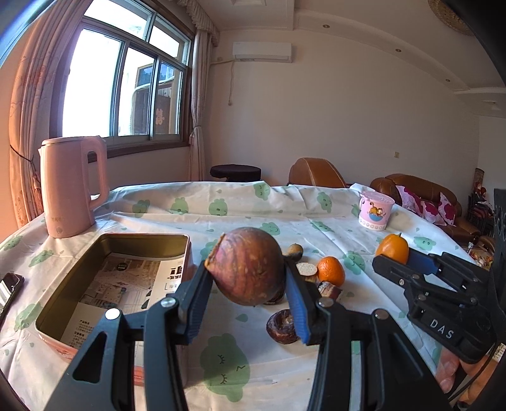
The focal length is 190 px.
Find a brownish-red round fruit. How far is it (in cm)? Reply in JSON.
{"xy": [245, 263], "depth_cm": 9.8}
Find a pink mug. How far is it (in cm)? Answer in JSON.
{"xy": [376, 206], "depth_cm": 40.8}
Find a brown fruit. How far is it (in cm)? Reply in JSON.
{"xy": [280, 327], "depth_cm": 16.1}
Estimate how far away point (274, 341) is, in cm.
16.3
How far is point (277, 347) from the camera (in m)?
0.156
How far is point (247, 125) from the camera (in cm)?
237.0
